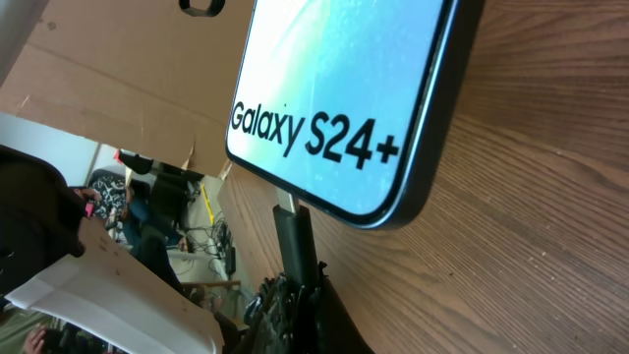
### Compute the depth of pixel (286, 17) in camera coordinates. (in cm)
about 8.2 centimeters

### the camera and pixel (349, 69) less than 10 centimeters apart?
yes

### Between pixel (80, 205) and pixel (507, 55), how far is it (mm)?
about 429 millimeters

